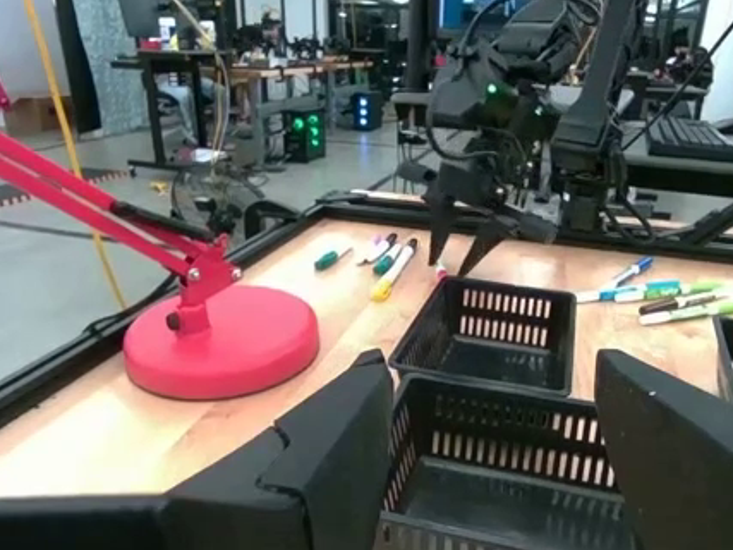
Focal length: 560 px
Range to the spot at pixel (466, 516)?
Approximately 30.6 centimetres

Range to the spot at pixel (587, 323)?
Approximately 50.4 centimetres

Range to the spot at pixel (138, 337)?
Approximately 44.0 centimetres

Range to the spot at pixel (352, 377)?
Approximately 9.4 centimetres

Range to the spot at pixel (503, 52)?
Approximately 52.2 centimetres

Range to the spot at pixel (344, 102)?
Approximately 454.4 centimetres

